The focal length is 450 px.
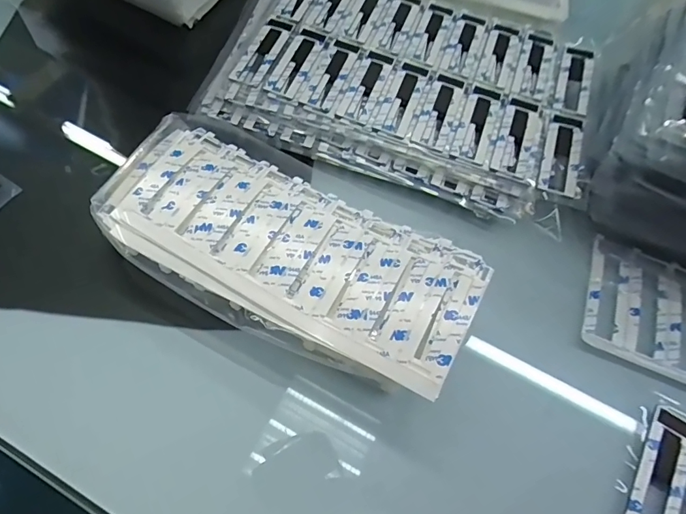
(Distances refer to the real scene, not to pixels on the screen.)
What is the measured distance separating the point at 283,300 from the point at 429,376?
9.9cm

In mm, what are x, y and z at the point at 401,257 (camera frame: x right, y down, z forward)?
(38, 1, 304)

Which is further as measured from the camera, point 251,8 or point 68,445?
point 251,8

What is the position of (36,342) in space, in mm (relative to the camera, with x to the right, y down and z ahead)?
(-208, 58, 282)

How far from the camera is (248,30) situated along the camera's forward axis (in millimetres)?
419

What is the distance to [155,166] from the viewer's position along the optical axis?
31.4cm

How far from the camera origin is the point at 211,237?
0.294m

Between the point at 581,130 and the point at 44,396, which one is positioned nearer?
the point at 44,396

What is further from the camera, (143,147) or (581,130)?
(581,130)

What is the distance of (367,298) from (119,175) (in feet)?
0.641

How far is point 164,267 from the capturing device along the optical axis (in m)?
0.286

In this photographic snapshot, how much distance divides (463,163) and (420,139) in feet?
0.129

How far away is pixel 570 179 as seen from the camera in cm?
37.0

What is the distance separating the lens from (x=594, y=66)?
1.459ft

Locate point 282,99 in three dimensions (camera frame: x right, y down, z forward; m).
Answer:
(-0.051, -0.132, 0.372)

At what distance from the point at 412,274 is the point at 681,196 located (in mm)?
191

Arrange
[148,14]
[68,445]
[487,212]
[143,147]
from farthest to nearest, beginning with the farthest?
[148,14]
[487,212]
[143,147]
[68,445]

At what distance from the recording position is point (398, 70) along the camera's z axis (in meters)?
0.405

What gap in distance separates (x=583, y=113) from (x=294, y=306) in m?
0.312

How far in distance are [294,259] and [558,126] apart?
26.0 cm

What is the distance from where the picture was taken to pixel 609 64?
453 millimetres

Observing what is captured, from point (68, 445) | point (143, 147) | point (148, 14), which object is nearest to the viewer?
point (68, 445)

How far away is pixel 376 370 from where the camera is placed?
0.873 ft
